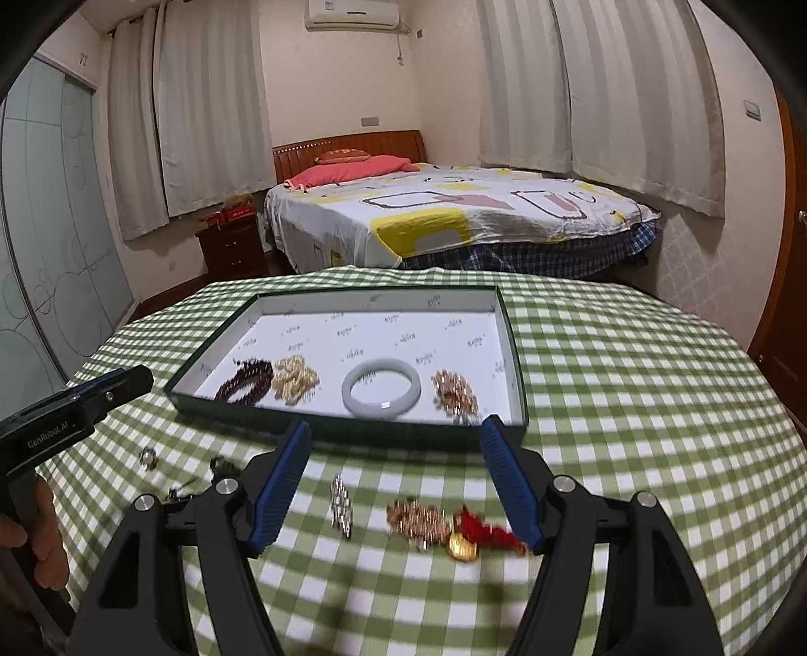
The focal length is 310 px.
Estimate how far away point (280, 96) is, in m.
1.802
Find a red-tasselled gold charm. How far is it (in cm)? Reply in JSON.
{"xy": [479, 538], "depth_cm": 15.0}
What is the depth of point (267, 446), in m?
0.234
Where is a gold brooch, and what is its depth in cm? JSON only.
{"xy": [455, 394], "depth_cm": 24.7}
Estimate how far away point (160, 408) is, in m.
0.278
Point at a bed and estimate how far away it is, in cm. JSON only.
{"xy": [454, 217], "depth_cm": 60.4}
